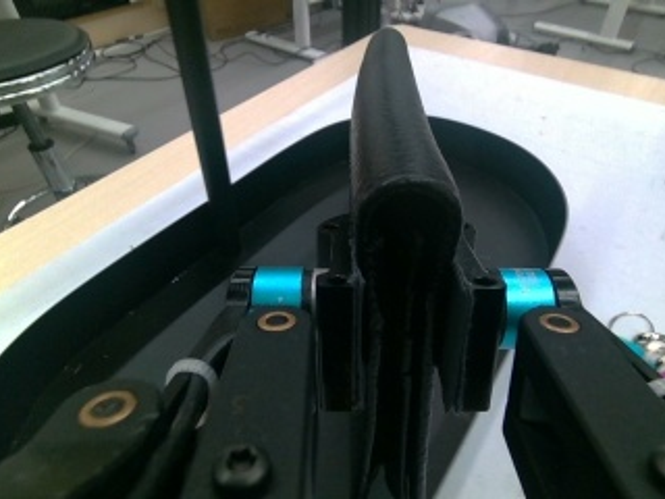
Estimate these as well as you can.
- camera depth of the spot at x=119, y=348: 20 cm
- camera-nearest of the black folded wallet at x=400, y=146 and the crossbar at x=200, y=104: the black folded wallet
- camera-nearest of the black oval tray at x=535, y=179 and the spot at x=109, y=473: the spot at x=109, y=473
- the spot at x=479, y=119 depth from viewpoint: 34 cm
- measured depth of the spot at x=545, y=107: 36 cm
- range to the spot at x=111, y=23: 215 cm
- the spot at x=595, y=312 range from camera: 21 cm
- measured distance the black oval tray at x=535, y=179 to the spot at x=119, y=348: 23 cm
